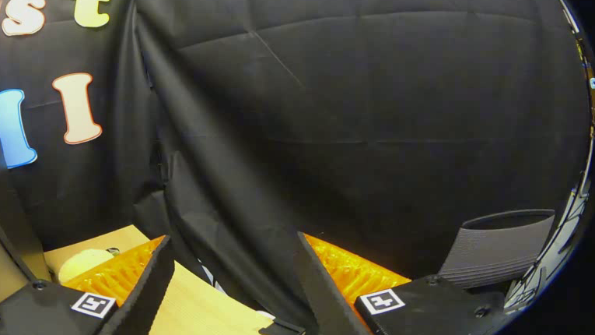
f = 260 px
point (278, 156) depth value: 70.3 cm
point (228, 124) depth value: 74.2 cm
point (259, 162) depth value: 74.4 cm
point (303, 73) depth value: 57.7 cm
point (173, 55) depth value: 72.0 cm
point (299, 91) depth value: 59.9 cm
